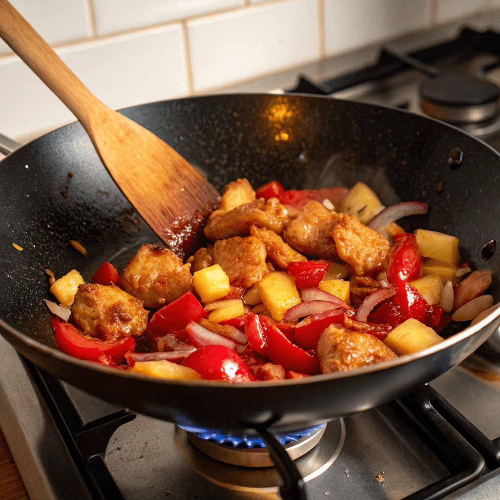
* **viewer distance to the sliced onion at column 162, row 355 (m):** 0.442
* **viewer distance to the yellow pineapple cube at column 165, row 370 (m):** 0.409
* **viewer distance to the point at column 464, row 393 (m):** 0.458
